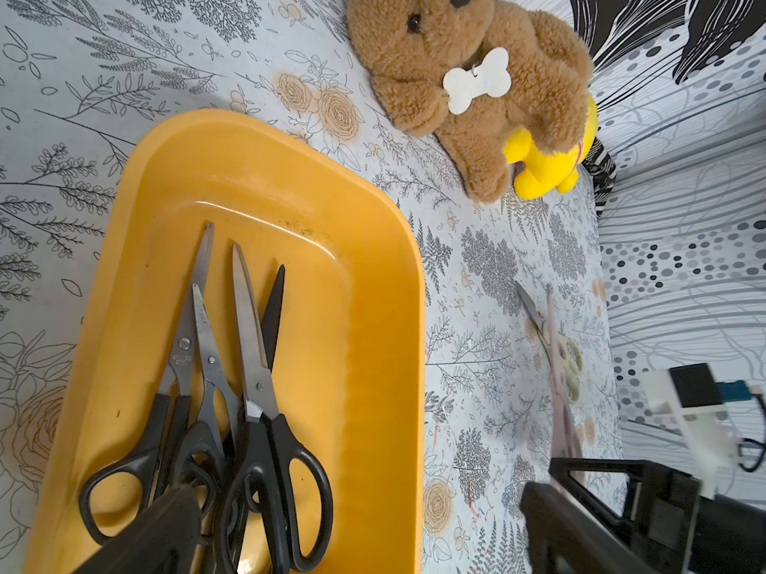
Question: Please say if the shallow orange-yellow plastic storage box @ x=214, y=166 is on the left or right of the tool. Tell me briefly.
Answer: From what I can see, left.

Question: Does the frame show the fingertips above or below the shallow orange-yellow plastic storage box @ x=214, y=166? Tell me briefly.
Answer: The fingertips appear below the shallow orange-yellow plastic storage box @ x=214, y=166 in the frame.

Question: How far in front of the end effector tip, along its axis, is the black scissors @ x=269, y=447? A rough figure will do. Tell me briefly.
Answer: Looks like 3 in.

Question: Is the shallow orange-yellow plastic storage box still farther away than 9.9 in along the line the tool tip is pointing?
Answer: Nope

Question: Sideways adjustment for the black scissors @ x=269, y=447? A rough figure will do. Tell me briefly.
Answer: Roughly 2 in to the left for the black scissors @ x=269, y=447.

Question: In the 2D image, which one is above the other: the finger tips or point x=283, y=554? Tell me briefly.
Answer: In the 2D image, the finger tips are above point x=283, y=554.

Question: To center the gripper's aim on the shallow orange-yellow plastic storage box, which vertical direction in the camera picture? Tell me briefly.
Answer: Up in the wrist-cam view.

